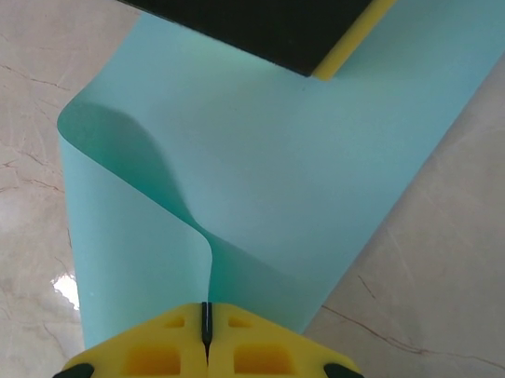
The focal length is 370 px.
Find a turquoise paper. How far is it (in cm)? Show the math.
Position in the image: (232, 178)
Opposite edges: (66, 185), (442, 136)
Size in the image = sqrt((442 - 66)^2 + (185 - 136)^2) = 379 px
Real size: about 10.8 cm
Depth = focal length * real size / size in the image = 370 * 10.8 / 379 = 10.5 cm
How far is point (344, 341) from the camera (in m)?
0.09
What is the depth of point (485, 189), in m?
0.09
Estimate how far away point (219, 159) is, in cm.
10.3
